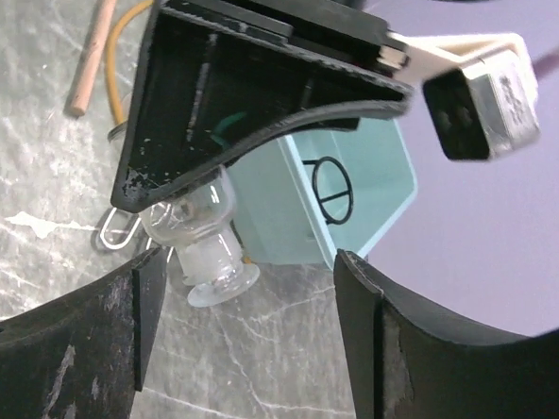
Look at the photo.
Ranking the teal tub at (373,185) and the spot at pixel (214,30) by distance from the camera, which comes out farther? the teal tub at (373,185)
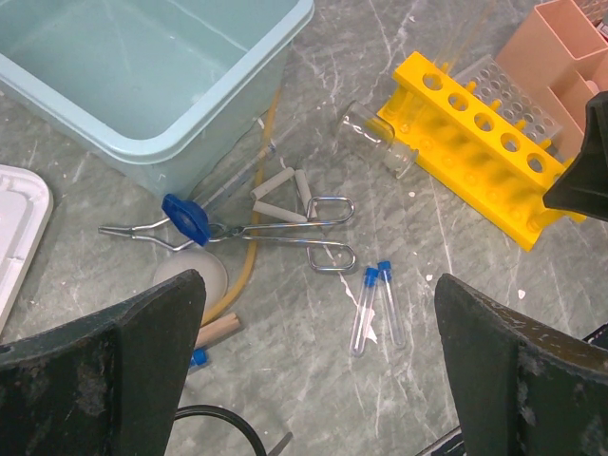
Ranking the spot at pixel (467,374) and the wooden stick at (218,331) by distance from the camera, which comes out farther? the wooden stick at (218,331)
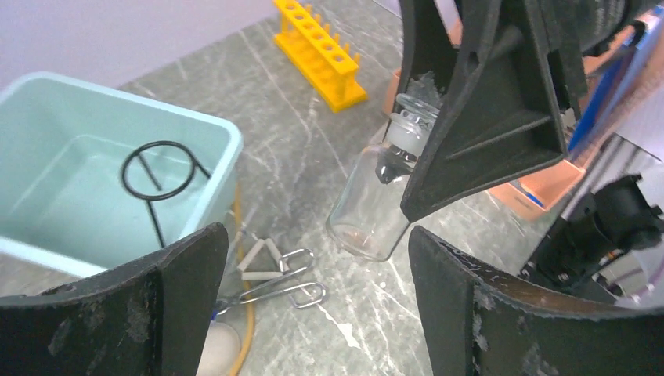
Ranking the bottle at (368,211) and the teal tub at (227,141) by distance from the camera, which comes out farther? the teal tub
